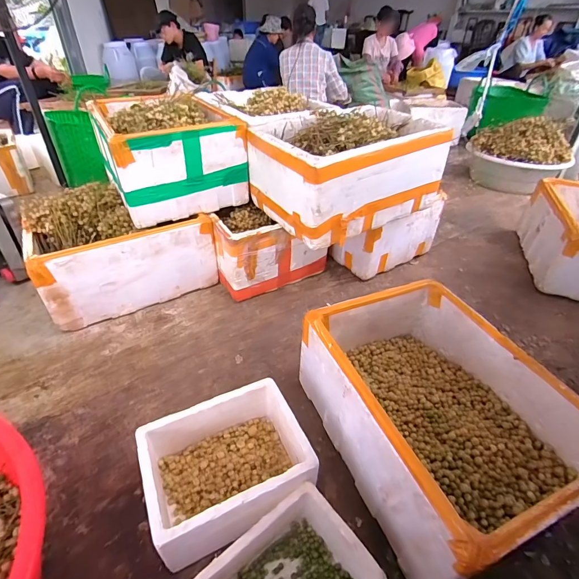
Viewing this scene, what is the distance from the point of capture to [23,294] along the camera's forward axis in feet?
4.284

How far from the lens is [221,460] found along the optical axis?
0.834 meters

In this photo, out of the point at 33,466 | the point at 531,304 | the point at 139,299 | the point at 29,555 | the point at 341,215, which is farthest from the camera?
the point at 531,304

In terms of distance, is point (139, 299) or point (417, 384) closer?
point (417, 384)

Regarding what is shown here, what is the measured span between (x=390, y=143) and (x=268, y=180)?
402 mm

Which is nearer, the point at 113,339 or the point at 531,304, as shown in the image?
the point at 113,339

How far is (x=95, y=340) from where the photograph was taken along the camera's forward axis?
3.780 ft

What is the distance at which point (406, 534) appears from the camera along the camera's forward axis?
664 millimetres

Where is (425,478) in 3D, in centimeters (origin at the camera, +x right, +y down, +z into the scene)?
(23.3, 32.3, 60.2)

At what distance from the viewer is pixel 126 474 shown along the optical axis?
2.791 ft

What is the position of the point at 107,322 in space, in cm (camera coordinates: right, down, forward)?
(-63.7, 11.6, 121.7)

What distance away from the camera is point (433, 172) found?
1.202 m

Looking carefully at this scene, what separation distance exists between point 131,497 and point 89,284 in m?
0.641

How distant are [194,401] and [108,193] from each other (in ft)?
2.614

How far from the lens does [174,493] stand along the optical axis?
0.800 metres

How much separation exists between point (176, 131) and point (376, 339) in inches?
35.27

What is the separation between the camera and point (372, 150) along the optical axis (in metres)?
0.990

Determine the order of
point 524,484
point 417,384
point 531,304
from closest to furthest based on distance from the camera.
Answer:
point 524,484 → point 417,384 → point 531,304

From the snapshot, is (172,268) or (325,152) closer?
(325,152)

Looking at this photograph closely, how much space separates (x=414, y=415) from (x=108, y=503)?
0.732 m

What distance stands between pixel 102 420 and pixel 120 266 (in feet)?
1.559

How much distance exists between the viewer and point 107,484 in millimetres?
830

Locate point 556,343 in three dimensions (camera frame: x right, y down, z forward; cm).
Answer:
(96.7, 19.6, 127.7)
